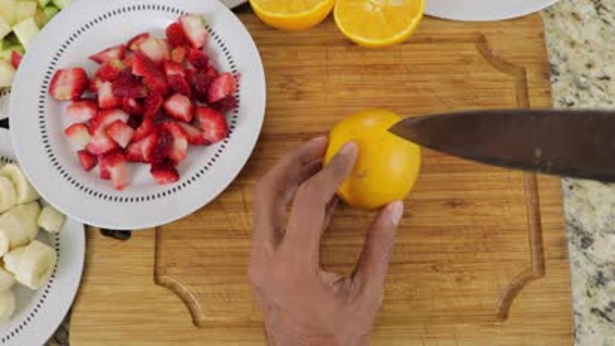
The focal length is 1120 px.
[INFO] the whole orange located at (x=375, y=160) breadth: 69 mm
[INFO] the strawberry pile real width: 140 mm
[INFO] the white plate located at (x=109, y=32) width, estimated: 213 mm
